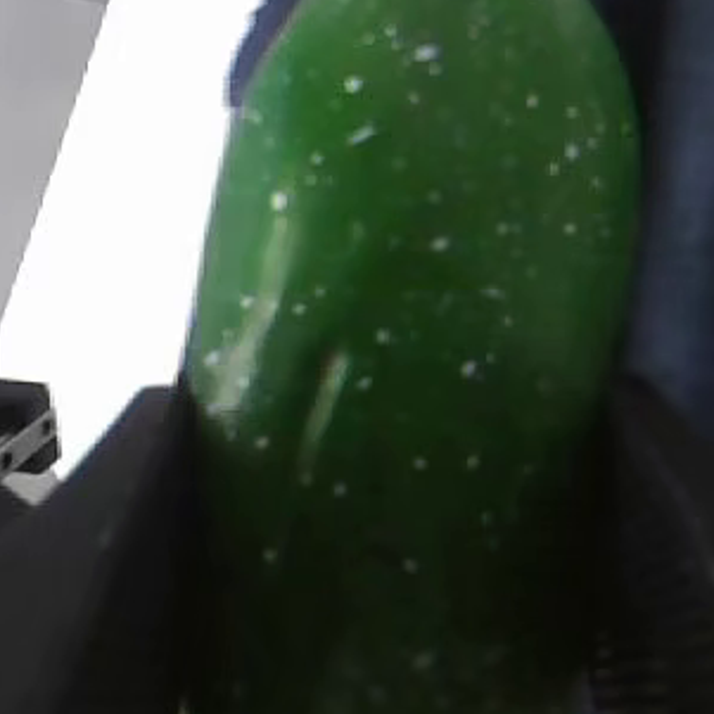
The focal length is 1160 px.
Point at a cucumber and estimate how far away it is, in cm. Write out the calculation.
Pixel: (418, 278)
Edge pixels: (185, 356), (597, 407)
Span in the image = sqrt((597 - 185)^2 + (407 - 356)^2) = 415 px
Real span: about 3.8 cm
Distance = focal length * real span / span in the image = 1160 * 3.8 / 415 = 10.6 cm
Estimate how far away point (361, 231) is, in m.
0.10
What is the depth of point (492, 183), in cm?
9.8
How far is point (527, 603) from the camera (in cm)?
10.2
